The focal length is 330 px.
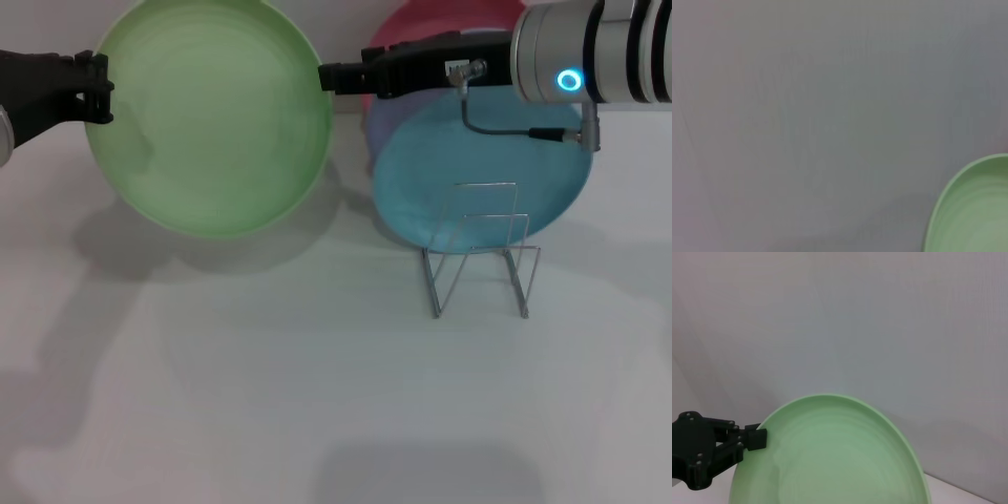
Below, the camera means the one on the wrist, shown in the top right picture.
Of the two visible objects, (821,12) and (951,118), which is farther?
(951,118)

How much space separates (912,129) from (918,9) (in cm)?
13.1

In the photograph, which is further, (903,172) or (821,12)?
(903,172)

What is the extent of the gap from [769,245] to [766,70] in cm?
20.0

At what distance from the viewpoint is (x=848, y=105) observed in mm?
359

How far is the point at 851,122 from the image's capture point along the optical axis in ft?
1.201

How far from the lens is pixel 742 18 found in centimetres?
30.4

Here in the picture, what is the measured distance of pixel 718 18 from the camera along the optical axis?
0.299 m

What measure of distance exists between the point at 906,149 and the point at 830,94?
116 mm

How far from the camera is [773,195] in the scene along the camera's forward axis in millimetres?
366

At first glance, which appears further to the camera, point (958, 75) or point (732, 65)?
point (958, 75)

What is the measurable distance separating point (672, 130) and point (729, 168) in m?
0.065

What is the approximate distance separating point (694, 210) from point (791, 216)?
102 millimetres

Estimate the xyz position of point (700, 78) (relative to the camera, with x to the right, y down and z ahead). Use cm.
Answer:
(-12.9, -4.4, 31.0)

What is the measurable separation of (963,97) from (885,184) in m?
0.138

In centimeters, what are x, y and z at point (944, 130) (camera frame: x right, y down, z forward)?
(12.5, 0.6, 40.3)

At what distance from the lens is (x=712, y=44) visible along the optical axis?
0.304 m

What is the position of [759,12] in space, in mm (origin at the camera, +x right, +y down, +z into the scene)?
(-74, -104, 307)

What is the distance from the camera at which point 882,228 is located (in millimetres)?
420

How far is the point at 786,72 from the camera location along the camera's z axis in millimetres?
330

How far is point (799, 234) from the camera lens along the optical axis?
0.390 m
